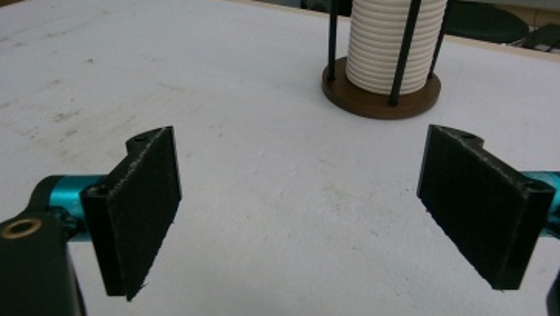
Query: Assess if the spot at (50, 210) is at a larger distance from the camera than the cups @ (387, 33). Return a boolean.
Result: false
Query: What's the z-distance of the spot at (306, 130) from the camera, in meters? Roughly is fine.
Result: The camera is 0.27 meters from the spot at (306, 130).
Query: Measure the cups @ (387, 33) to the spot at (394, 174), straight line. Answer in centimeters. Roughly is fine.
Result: Roughly 11 centimeters.
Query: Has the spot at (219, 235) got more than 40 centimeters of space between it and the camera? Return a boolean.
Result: false
